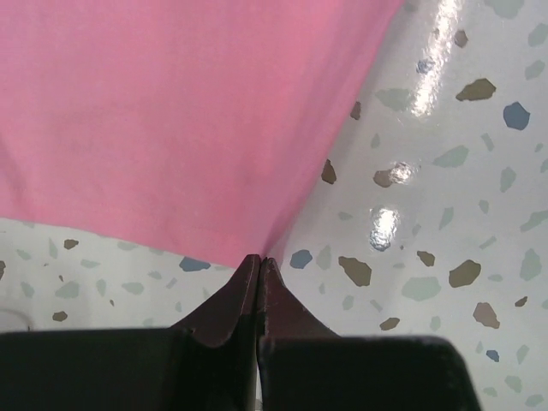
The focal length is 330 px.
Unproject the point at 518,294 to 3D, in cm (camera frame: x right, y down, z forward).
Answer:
(15.1, 5.4, 20.8)

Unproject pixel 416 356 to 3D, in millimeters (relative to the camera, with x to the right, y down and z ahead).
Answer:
(13, 14, 32)

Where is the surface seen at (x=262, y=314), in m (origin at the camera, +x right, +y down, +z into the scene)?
(-0.004, 0.027, 0.084)

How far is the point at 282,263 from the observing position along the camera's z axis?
221 millimetres

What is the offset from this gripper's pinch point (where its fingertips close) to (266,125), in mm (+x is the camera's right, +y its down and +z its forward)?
(1, -73, 48)

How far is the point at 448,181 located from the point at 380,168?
0.040 meters

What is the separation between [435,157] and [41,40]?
0.243 m

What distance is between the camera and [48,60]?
20.0cm

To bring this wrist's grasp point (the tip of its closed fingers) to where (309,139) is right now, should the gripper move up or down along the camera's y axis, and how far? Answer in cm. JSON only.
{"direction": "up", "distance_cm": 6.4}

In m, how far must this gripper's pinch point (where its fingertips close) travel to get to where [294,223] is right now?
0.068

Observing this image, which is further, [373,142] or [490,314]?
[490,314]

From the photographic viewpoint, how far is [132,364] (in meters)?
0.032

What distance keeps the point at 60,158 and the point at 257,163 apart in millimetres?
132

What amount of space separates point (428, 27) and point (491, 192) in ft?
0.323

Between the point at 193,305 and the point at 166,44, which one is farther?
the point at 193,305

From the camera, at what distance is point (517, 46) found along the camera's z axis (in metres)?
0.170

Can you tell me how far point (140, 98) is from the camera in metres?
0.201

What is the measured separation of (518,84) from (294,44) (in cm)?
12.1

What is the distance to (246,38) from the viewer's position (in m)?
0.184

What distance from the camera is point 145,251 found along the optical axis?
0.758 feet

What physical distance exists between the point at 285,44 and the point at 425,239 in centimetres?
14.1

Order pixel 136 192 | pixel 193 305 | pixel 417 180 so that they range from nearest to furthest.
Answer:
pixel 417 180 → pixel 136 192 → pixel 193 305

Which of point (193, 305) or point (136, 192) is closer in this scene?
point (136, 192)

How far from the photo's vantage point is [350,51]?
17.8 centimetres

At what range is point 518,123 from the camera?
18.0 cm

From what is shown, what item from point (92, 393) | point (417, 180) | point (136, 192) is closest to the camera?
point (92, 393)

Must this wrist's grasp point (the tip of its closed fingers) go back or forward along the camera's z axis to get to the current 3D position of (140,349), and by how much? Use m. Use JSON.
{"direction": "back", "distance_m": 0.116}
